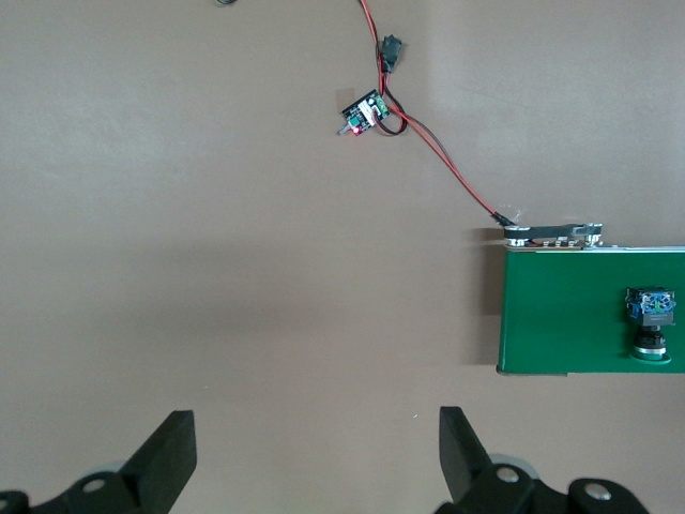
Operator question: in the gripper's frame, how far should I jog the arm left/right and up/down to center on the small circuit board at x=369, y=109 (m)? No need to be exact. 0.04 right, 0.22 up
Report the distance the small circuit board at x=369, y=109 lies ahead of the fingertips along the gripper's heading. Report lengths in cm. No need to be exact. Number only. 36
